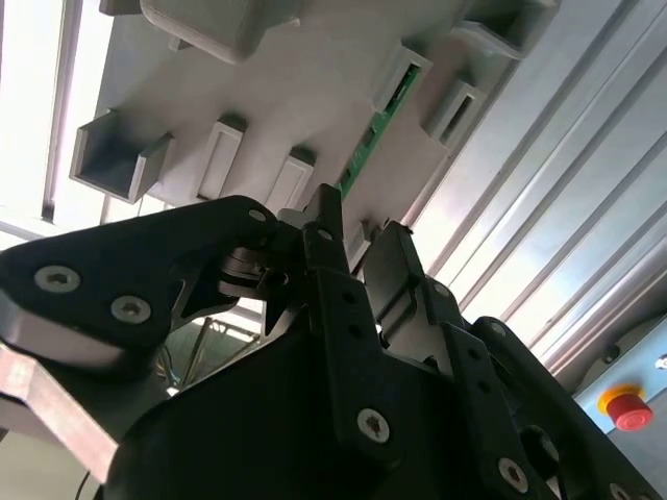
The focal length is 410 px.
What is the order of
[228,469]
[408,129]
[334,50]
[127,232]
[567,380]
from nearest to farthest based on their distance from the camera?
[228,469] → [127,232] → [334,50] → [408,129] → [567,380]

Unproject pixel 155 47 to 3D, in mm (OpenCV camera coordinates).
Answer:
(-100, -113, 232)

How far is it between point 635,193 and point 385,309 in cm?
25.3

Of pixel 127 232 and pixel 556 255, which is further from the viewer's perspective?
pixel 556 255

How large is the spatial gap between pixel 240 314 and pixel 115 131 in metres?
0.166

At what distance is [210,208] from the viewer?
107 mm

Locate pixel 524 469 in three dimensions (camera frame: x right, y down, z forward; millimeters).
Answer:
(33, 38, 70)

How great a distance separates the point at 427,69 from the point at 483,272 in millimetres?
169

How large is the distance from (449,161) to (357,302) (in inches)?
8.13

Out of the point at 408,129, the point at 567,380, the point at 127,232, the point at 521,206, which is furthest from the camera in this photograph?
the point at 567,380

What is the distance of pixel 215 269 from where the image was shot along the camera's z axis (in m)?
0.108

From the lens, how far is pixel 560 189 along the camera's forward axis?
0.928 ft

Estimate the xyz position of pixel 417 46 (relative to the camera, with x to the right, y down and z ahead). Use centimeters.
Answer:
(4.8, -11.3, 23.2)

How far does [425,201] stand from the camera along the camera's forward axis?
11.39 inches

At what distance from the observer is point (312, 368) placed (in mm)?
79

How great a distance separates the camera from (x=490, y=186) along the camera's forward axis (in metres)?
0.283

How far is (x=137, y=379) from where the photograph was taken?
7.0 cm

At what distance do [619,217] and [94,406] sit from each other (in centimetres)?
33.9

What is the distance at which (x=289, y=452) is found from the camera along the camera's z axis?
0.205ft

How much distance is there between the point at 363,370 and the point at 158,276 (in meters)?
0.043

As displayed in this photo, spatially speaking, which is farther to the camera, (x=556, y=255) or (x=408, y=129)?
(x=556, y=255)

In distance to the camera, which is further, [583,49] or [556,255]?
[556,255]

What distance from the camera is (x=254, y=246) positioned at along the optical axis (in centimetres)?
10.9
